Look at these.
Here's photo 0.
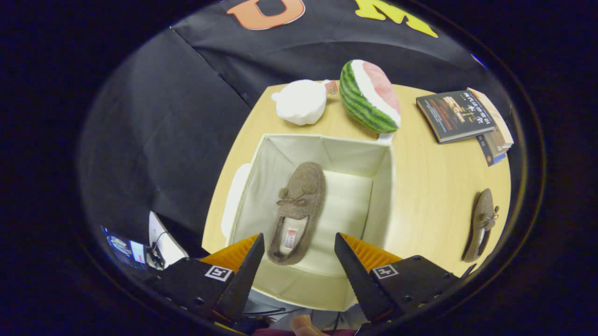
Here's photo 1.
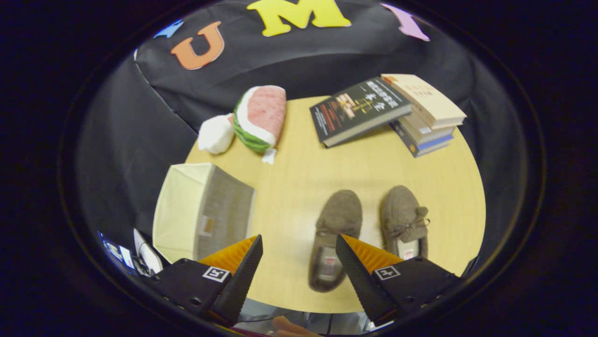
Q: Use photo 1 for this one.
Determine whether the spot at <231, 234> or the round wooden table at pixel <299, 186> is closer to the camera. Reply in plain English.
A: Should be the spot at <231, 234>.
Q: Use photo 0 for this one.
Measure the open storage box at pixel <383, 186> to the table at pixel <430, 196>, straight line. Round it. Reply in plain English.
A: approx 19 cm
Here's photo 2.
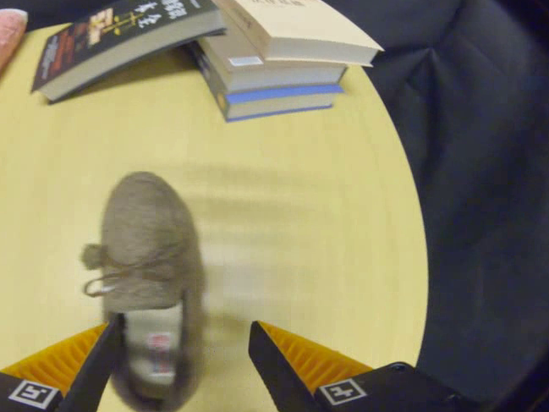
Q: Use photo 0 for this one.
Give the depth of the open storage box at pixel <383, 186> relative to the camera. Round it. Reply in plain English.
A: It's about 19 cm away.
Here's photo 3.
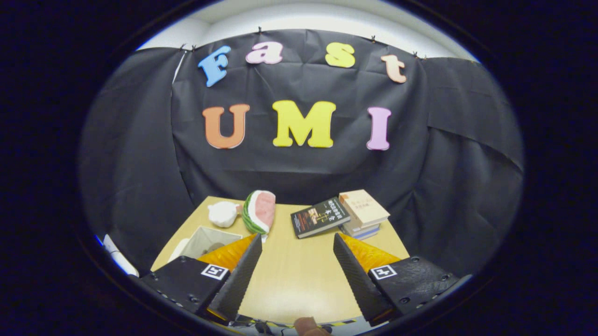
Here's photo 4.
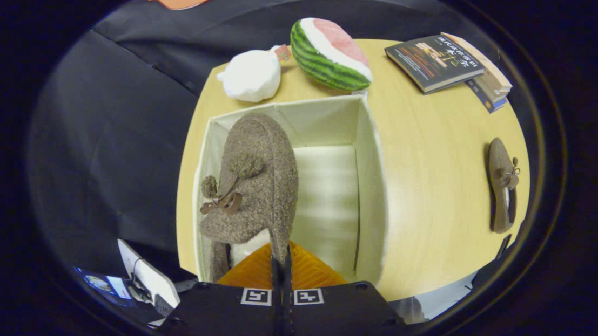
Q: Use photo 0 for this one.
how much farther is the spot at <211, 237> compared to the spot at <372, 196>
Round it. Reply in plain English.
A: It's 11 cm farther away.
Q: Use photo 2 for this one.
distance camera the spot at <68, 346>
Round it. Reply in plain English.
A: Somewhere near 8 cm.
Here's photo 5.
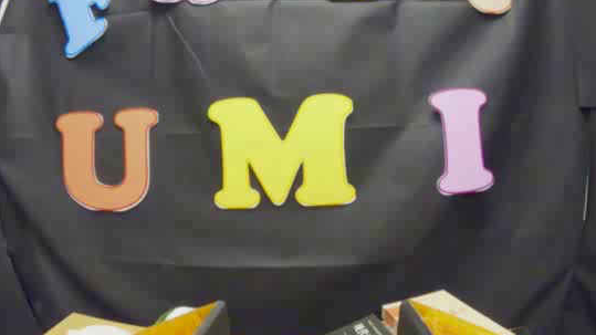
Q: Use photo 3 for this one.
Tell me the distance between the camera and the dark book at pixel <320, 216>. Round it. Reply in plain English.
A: Around 66 cm.
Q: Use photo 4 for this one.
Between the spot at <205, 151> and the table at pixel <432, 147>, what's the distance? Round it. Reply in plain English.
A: My estimate is 39 cm.
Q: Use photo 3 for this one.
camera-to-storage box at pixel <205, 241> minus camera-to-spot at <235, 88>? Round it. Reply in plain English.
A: Looks like -28 cm.
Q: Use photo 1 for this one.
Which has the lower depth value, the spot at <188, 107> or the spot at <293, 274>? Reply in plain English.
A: That would be the spot at <293, 274>.
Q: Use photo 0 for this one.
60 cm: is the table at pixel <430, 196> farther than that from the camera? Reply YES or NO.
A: NO.
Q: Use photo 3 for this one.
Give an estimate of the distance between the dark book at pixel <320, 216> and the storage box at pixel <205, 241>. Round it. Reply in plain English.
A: Looks like 53 cm.
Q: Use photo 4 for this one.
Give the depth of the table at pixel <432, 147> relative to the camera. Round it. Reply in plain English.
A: 27 cm, roughly.
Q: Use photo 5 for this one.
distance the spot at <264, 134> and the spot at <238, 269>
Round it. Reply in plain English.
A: Best guess: 40 cm.
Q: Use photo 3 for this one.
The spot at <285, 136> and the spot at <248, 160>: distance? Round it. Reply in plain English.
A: Straight line: 29 cm.
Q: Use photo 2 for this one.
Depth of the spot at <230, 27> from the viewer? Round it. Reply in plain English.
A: I'd say 25 cm.
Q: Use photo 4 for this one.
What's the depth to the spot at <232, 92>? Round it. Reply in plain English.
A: 33 cm or so.
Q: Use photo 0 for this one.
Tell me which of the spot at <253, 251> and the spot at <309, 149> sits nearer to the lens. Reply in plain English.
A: It looks like the spot at <253, 251> is nearer.
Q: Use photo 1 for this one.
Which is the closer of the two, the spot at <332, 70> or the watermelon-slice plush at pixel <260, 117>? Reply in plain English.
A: The watermelon-slice plush at pixel <260, 117> is closest.
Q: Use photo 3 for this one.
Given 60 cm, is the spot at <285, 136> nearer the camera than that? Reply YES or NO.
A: NO.
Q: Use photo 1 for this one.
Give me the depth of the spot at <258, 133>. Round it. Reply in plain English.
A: 36 cm.
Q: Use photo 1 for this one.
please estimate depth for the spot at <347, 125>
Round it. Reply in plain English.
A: The camera is 35 cm from the spot at <347, 125>.
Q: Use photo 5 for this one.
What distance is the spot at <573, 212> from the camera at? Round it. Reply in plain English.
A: The spot at <573, 212> sits about 84 cm away.
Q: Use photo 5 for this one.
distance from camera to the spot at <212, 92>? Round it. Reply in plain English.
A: The camera is 88 cm from the spot at <212, 92>.
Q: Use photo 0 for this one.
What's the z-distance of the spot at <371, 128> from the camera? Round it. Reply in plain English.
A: 31 cm or so.
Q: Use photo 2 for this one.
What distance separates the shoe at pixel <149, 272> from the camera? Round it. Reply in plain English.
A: Estimated at 16 cm.
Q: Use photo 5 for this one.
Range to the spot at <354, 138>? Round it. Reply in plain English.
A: It's 88 cm away.
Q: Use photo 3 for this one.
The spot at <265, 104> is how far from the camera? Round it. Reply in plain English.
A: It's roughly 79 cm from the lens.
